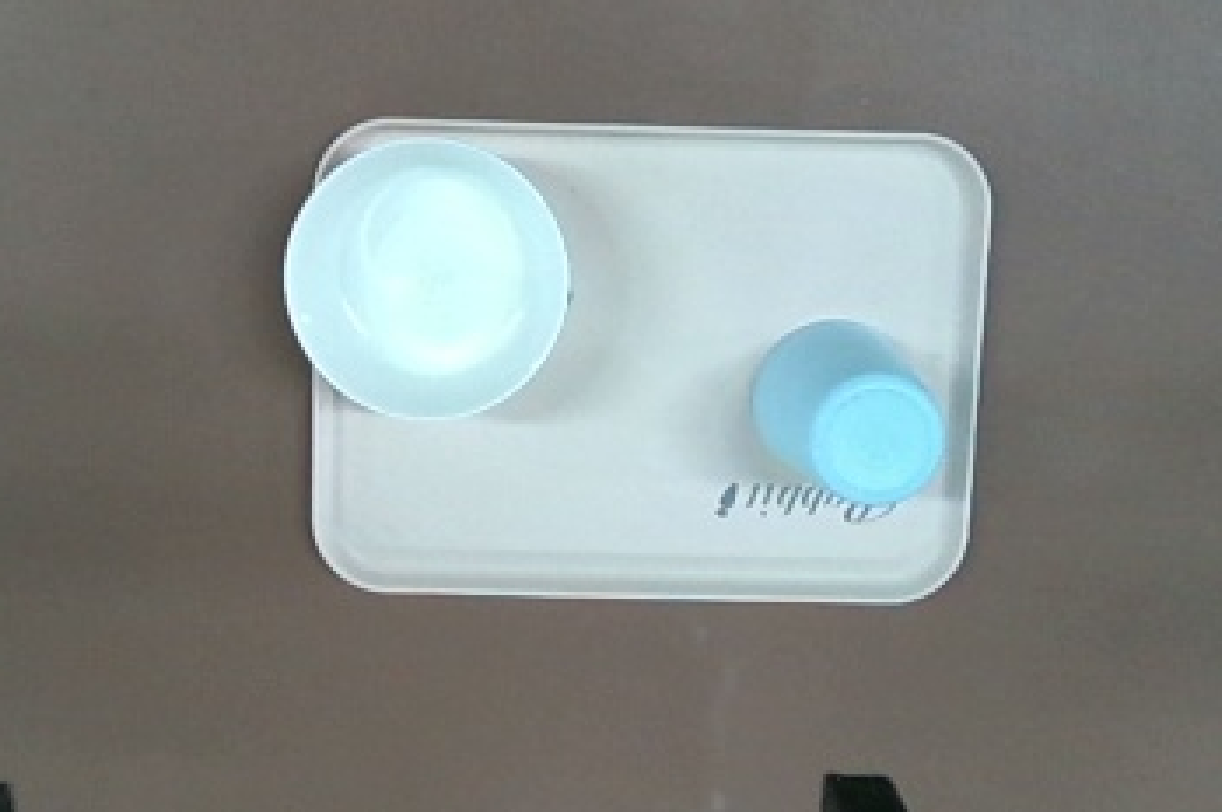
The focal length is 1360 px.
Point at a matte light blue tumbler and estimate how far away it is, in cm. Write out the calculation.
Position in the image: (838, 407)
Opposite edges: (796, 469), (902, 362)
Apparent size = √((902 − 796)² + (469 − 362)²) = 151 px
Actual size ≈ 6.1 cm
Distance = focal length × actual size / apparent size = 1360 × 6.1 / 151 = 54.9 cm
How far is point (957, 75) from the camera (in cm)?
61.3
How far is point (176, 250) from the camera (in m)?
0.620
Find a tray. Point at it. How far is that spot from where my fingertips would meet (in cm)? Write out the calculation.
Where the fingertips would meet: at (426, 804), depth ≈ 16.4 cm
Tray: at (621, 477), depth ≈ 63.5 cm
Forward = object depth − fingertip depth = 63.5 − 16.4 = 47.1 cm
Right of the fingertips ≈ 6.2 cm
Down from the fingertips ≈ 2.5 cm
Distance = √(forward² + right² + down²) = √(47.1² + 6.2² + 2.5²) = 47.6 cm
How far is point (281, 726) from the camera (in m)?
0.649
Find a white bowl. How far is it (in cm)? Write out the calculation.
Position in the image: (425, 267)
Opposite edges: (285, 280), (568, 280)
Apparent size = 568 − 285 = 283 px
Actual size ≈ 12.0 cm
Distance = focal length × actual size / apparent size = 1360 × 12.0 / 283 = 57.7 cm
